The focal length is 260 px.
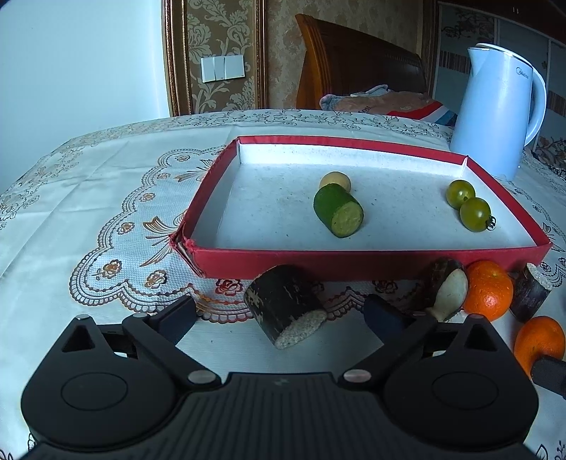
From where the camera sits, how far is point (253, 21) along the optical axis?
29.47 inches

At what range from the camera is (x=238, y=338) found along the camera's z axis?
14.0 cm

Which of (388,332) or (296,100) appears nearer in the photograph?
(388,332)

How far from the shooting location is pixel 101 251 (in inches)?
7.50

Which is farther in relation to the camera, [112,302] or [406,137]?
[406,137]

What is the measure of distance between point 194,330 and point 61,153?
0.571 metres

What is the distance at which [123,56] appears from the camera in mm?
566

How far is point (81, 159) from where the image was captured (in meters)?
0.374

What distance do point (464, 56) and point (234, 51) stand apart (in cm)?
331.8

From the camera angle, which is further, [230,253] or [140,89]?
[140,89]

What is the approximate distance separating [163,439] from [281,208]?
211 mm

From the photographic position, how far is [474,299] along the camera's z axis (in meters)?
0.133

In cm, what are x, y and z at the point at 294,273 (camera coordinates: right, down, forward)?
(0.8, 2.0, 14.2)

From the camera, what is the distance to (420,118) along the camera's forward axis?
3.801ft

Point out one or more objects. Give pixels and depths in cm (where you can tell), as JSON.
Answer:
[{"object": "small tan fruit", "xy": [334, 178]}, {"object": "red tray", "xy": [371, 262], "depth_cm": 15.2}, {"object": "white electric kettle", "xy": [495, 110]}, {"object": "wooden chair", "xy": [354, 67], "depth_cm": 117.4}]

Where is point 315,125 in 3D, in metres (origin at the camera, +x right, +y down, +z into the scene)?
(0.066, -0.203, 0.456)

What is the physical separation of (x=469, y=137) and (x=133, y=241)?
1.663 feet

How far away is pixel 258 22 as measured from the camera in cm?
76.0
